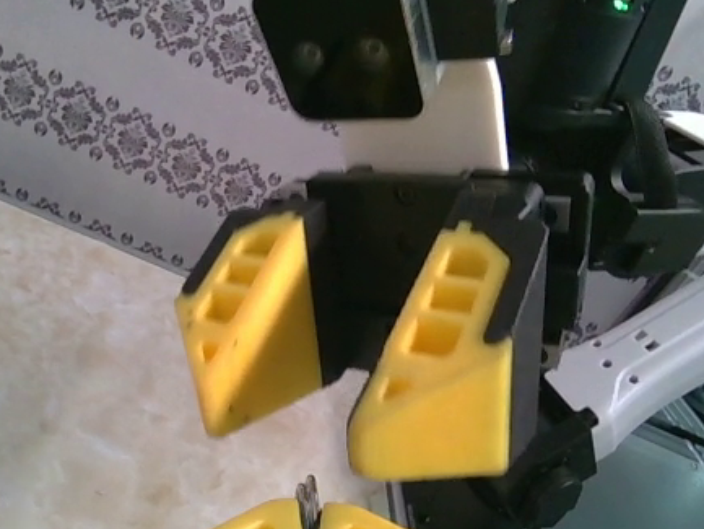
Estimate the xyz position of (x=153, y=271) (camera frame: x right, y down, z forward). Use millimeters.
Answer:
(-190, 6, 603)

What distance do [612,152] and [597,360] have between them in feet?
0.656

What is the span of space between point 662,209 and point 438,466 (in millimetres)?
178

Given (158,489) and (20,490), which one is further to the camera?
(158,489)

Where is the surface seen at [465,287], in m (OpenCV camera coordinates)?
(0.026, 0.005, 0.149)

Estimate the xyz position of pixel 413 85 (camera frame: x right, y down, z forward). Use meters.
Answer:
(0.016, -0.046, 0.170)

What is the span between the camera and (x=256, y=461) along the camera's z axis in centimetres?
45.5

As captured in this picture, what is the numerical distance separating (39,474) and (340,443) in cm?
24.1

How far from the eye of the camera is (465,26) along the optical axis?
160mm

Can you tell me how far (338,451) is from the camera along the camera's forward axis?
51.3 cm

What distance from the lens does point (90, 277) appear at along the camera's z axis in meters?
0.546

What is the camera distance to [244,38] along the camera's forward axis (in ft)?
2.022

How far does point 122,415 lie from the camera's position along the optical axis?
1.408 ft

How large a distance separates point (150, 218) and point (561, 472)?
489mm

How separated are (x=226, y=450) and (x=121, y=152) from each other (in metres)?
0.358

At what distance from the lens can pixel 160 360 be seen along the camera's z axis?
49.8 centimetres

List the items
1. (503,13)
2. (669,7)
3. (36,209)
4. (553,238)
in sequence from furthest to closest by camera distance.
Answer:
1. (36,209)
2. (669,7)
3. (553,238)
4. (503,13)

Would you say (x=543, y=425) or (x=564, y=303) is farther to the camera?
(x=543, y=425)

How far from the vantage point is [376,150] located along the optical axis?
0.200m

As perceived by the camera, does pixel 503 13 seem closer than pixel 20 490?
Yes

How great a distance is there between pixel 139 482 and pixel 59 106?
41.8 centimetres

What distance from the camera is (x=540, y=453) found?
0.398 meters

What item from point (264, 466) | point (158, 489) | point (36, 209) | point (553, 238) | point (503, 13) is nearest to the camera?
point (503, 13)
